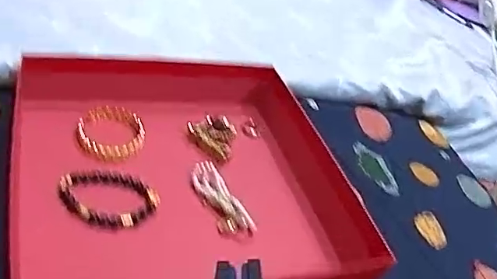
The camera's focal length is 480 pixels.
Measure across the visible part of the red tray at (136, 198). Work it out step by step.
Actual size ≈ 25.8 cm
Opposite edges: (10, 198), (359, 198)
Size in the image = 359 − 10 = 349 px
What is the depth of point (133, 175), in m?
0.370
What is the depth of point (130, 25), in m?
0.481
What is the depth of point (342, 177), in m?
0.363
